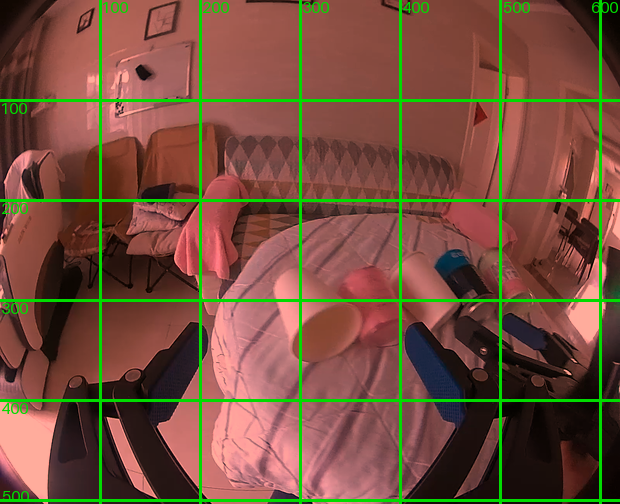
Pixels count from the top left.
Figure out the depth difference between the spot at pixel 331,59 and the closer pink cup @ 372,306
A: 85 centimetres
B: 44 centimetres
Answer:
A
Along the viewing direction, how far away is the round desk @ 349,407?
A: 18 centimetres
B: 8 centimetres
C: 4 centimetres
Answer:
A
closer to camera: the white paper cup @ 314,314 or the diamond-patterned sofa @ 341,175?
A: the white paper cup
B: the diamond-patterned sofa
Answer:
A
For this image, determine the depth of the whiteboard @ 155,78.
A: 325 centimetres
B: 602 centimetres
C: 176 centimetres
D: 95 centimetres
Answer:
D
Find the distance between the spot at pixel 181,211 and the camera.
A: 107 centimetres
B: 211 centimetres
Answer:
A
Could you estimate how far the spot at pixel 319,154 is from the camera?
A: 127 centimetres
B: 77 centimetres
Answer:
A
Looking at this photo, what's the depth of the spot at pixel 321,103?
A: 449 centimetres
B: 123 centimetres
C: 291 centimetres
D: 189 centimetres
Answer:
B
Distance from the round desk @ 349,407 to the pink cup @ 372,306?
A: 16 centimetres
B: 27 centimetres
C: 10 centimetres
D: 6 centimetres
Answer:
C
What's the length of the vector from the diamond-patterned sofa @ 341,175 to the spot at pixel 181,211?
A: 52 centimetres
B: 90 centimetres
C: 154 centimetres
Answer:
B
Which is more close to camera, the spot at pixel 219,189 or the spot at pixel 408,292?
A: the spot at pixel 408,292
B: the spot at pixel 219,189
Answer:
A
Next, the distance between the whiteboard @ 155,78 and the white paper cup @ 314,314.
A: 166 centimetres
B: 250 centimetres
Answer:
A
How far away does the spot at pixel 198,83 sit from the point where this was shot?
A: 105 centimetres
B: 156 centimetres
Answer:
A
